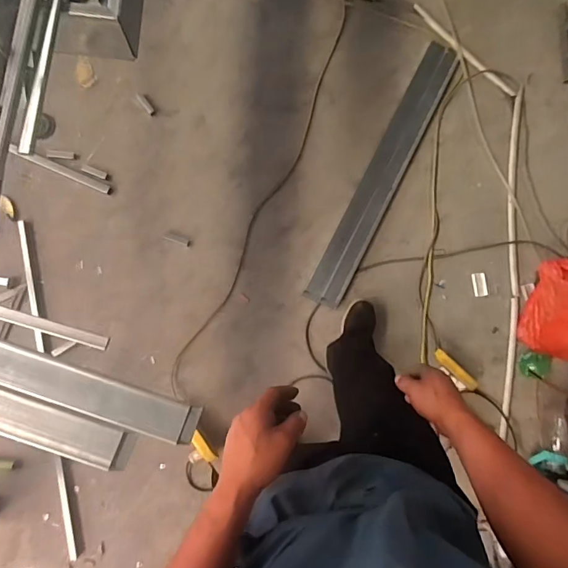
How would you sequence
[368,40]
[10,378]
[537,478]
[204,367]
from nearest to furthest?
[537,478] < [10,378] < [204,367] < [368,40]

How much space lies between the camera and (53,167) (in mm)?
1408

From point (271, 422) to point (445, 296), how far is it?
111.6 cm

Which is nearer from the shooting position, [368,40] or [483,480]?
[483,480]

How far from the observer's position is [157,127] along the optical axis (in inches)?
58.19

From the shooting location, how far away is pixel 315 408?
137.5cm

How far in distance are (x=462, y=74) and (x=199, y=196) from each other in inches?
41.89

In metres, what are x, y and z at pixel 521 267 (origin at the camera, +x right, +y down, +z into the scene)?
(0.829, -0.057, 1.470)

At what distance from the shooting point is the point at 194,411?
68.5 centimetres

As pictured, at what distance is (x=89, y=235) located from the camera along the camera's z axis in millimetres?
1404

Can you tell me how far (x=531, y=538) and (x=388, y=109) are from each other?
1.395 meters

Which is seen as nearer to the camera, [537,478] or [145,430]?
[537,478]

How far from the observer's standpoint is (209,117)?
147.8 centimetres

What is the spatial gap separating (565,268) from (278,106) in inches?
44.05

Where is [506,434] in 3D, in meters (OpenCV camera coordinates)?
(0.732, 0.494, 1.396)

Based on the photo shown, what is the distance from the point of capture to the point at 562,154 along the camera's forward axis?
1546 millimetres

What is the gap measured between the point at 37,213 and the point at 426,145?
1.350 meters

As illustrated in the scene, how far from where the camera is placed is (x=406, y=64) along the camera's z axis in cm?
152.4

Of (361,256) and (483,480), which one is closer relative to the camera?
(483,480)

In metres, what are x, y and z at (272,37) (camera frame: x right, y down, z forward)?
(-0.041, -0.889, 1.513)

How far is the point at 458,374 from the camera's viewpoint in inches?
53.83

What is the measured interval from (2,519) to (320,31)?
192.0cm

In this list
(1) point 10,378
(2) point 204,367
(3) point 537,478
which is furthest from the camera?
(2) point 204,367
